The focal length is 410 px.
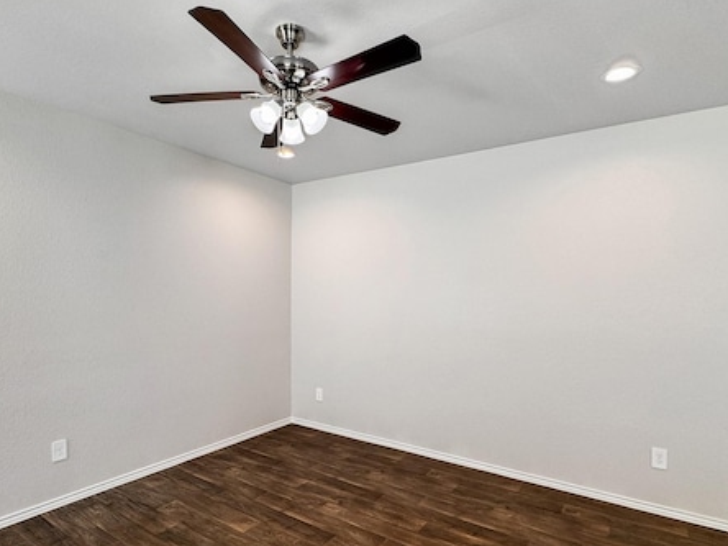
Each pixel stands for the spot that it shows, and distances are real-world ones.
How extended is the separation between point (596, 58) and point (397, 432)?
9.62 feet

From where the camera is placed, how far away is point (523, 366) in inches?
123

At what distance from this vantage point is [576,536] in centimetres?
233

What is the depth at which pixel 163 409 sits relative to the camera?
2.93 m

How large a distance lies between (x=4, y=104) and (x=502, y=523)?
382cm

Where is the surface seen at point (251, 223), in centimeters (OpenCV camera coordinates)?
(-107, -44, 378)

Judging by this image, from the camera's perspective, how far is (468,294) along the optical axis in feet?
11.1

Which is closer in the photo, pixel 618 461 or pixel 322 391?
pixel 618 461

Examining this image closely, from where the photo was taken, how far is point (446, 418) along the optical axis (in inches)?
133

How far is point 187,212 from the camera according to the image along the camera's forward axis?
3.20 metres

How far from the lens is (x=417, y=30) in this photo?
185 cm

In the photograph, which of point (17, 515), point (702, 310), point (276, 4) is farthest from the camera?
point (702, 310)

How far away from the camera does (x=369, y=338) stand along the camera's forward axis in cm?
378

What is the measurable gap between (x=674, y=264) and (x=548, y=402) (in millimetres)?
1175

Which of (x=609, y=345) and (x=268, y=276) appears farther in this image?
(x=268, y=276)

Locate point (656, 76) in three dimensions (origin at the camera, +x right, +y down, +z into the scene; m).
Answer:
(1.44, -0.96, 2.32)

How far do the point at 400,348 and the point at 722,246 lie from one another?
2177mm

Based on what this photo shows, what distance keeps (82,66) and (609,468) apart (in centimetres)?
393

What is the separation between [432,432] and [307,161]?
2.53m

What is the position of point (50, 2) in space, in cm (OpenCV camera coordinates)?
(-121, -103, 156)

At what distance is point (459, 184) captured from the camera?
3465 millimetres

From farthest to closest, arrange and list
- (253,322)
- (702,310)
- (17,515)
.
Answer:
1. (253,322)
2. (702,310)
3. (17,515)

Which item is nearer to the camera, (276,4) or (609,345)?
(276,4)
